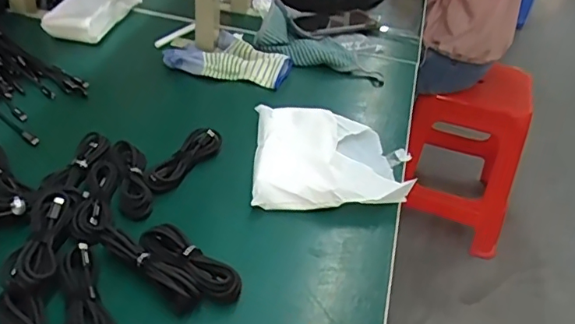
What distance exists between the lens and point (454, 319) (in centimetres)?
142.2

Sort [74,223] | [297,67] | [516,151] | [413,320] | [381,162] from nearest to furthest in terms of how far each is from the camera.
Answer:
[74,223]
[381,162]
[297,67]
[413,320]
[516,151]

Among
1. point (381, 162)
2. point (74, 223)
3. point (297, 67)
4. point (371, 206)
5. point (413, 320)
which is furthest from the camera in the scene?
point (413, 320)

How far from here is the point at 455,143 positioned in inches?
72.64

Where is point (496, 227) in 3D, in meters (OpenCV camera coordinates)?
(0.642, 0.202, 1.604)

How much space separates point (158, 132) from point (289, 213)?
0.315 m

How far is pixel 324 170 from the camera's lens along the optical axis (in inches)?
22.34

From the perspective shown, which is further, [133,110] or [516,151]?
[516,151]

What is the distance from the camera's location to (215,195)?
572 mm

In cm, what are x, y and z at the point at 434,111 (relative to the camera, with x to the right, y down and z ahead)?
(42.6, -14.6, 151.5)

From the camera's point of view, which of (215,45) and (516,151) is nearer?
(215,45)

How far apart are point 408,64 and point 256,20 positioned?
270mm

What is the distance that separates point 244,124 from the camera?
747mm

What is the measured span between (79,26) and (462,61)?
0.928 meters

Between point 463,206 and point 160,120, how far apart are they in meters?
1.023

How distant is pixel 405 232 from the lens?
4.886 feet

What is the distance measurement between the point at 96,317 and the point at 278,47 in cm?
52.2

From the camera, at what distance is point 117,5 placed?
2.832ft

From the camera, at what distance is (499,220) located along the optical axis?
1572 millimetres

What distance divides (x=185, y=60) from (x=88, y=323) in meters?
0.440

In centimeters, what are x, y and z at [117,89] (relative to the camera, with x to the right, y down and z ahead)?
(-25.4, -10.9, 77.9)

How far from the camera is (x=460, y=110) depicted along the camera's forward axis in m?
1.403

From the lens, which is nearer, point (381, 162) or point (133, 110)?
point (381, 162)
